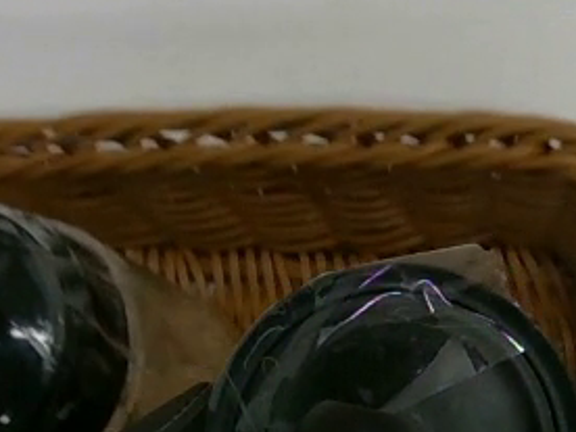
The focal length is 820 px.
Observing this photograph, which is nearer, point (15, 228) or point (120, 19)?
point (15, 228)

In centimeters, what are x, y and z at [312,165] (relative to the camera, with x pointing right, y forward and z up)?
(0.7, 22.7, 1.3)

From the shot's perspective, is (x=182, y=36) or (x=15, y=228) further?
(x=182, y=36)

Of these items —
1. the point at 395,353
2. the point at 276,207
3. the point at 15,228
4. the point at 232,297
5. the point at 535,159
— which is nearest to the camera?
the point at 395,353

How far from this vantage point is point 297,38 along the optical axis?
1.030ft

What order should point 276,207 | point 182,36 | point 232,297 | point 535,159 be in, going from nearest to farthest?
point 535,159 < point 276,207 < point 232,297 < point 182,36

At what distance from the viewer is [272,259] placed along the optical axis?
27.1 centimetres

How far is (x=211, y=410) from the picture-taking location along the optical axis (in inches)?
5.19

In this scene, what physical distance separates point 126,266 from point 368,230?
84mm

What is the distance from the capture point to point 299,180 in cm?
23.4

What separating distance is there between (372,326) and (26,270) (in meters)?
0.07

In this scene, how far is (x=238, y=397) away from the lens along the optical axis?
13.6 centimetres

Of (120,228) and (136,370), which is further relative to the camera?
(120,228)

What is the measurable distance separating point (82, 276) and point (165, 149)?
0.08m

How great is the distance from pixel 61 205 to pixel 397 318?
0.16 m

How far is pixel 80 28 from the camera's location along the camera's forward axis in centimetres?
34.0

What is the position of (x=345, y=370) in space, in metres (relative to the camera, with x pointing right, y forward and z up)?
(0.009, 0.132, -0.025)

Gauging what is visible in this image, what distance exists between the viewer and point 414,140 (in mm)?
222

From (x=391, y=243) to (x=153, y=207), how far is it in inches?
2.85

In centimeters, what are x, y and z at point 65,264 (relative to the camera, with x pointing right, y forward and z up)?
(-4.2, 16.7, -1.0)

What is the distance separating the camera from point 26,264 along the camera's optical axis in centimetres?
16.3

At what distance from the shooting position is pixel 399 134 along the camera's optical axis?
0.729 ft

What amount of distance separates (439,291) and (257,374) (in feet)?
0.11
